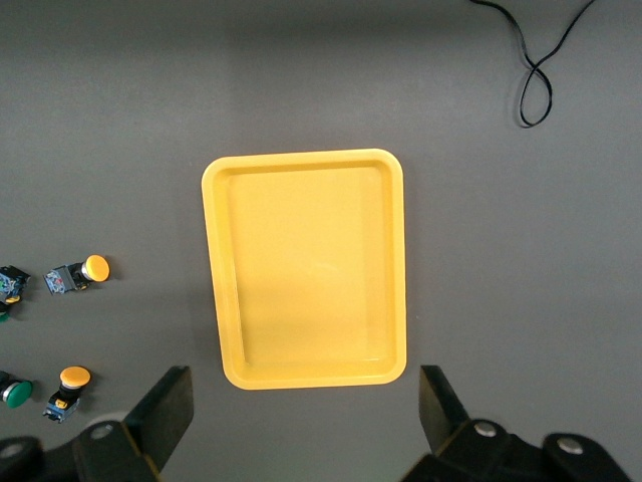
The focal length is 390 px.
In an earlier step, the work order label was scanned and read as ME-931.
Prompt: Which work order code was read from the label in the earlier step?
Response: ME-931

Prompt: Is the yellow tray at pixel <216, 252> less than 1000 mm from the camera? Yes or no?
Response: Yes

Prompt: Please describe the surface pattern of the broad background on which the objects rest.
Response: The background surface is plain grey with no bold pattern.

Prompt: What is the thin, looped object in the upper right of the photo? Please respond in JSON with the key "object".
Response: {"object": "black cable"}

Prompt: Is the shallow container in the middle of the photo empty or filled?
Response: Empty

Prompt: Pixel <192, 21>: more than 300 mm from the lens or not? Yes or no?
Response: Yes

